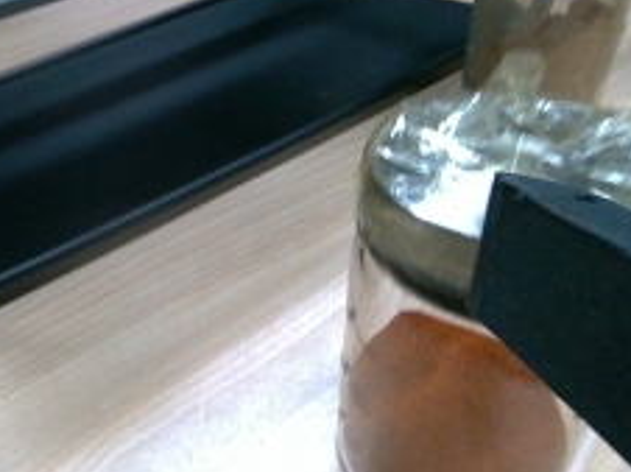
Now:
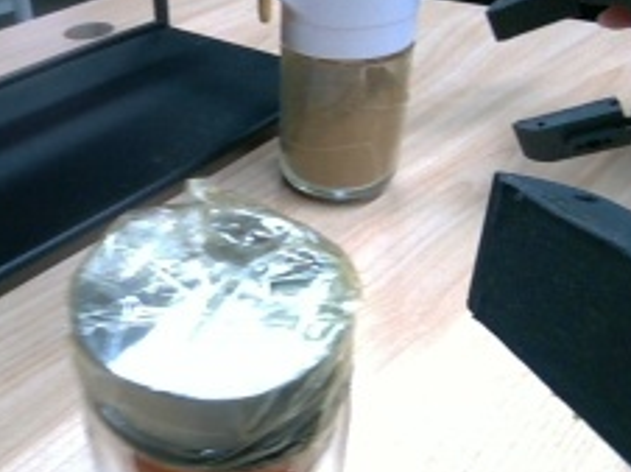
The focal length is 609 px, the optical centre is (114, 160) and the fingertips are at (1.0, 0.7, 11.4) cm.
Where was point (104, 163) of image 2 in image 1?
[263, 99]
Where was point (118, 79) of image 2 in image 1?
[266, 21]
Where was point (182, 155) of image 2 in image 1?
[350, 91]
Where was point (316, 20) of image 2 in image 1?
out of view
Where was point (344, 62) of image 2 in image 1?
out of view
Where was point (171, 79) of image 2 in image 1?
[326, 20]
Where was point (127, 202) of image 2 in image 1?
[296, 135]
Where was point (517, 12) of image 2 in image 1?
out of view
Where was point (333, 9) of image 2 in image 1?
out of view
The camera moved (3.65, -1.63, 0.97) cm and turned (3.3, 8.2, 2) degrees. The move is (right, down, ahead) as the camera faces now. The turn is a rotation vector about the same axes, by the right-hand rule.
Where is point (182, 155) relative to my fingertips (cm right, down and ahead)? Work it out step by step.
In image 1: (350, 91)
Lens distortion: small
With the camera's turn undone = (350, 91) rotated by (-3.3, -8.2, -2) degrees = (252, 122)
Parallax in x = 252 - 182 = 70 px
Pixels from centre = 252 - 114 = 138 px
Depth = (focal length × move right - pixels from centre × move ahead) / parallax = (609 × 3.65 - 138 × 0.97) / 70 = (2222.85 - 133.86) / 70 = 2088.99 / 70 = 29.8 cm
Right of the camera = (x - centre x) × depth / focal length = (182 - 114) × 29.8 / 609 = 3.3 cm
Down from the camera = (y - centre y) × depth / focal length = (155 - 160) × 29.8 / 609 = -0.2 cm
Offset = (right, down, depth) - fingertips = (3.3, -0.2, 29.8) - (1.0, 0.7, 11.4) = (2.3, -0.9, 18.4) cm
Between the fingers? no
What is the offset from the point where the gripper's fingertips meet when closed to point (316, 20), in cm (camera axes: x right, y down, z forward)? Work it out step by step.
In image 1: out of view, so can't triangulate
Depth ≈ 23.1 cm
Right of the camera = (x - centre x) × depth / focal length = (316 - 114) × 23.1 / 609 = 7.7 cm
Down from the camera = (y - centre y) × depth / focal length = (20 - 160) × 23.1 / 609 = -5.3 cm
Offset = (right, down, depth) - fingertips = (7.7, -5.3, 23.1) - (1.0, 0.7, 11.4) = (6.7, -6.0, 11.7) cm
Between the fingers? no
